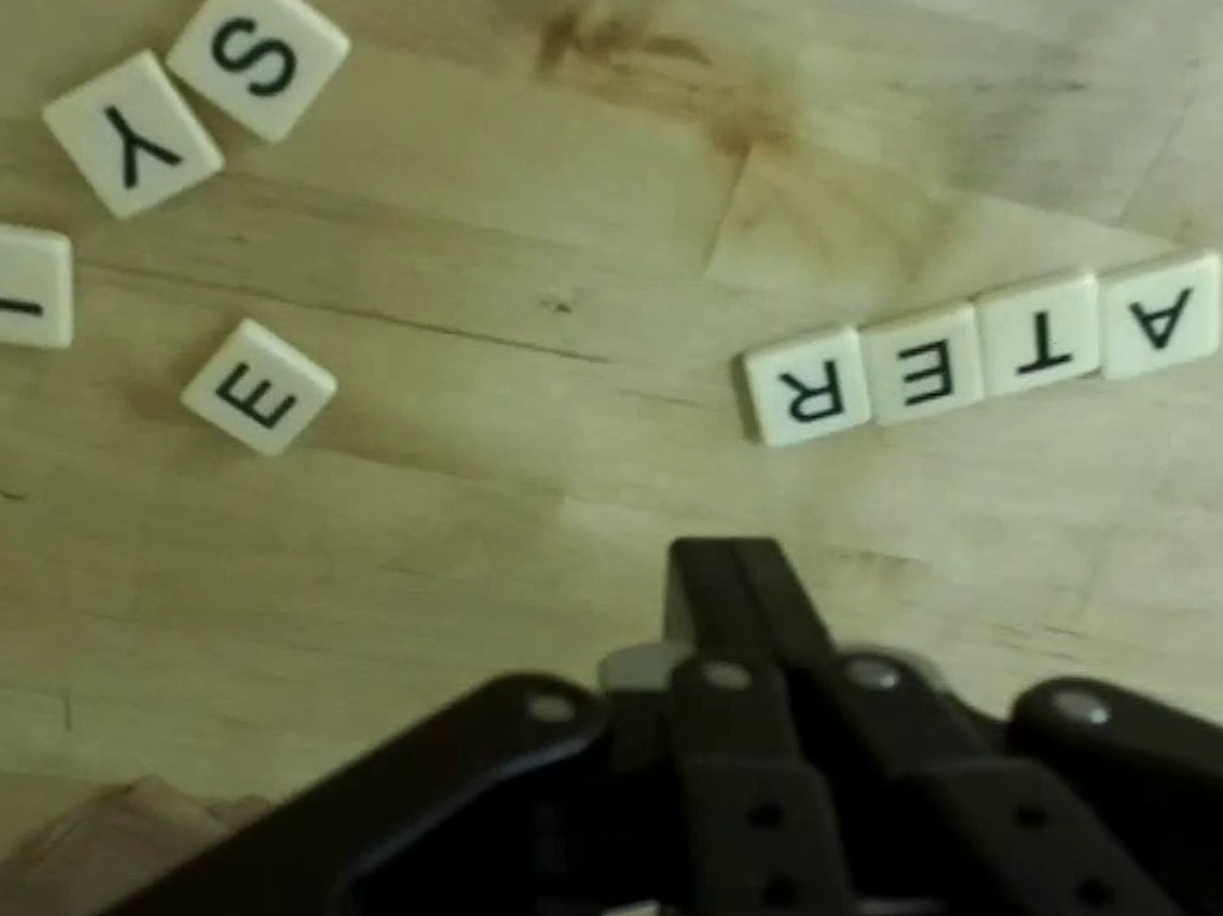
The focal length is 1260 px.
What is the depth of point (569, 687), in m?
0.123
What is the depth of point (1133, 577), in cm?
24.2
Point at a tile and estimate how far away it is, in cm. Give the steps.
Location: (257, 55)
Edge pixels: (201, 7), (319, 95)
Apparent span = √((319 − 201)² + (95 − 7)²) = 147 px
Actual span ≈ 1.9 cm
Depth = focal length × actual span ÷ apparent span = 1260 × 1.9 ÷ 147 = 16.3 cm
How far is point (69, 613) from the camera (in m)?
0.238
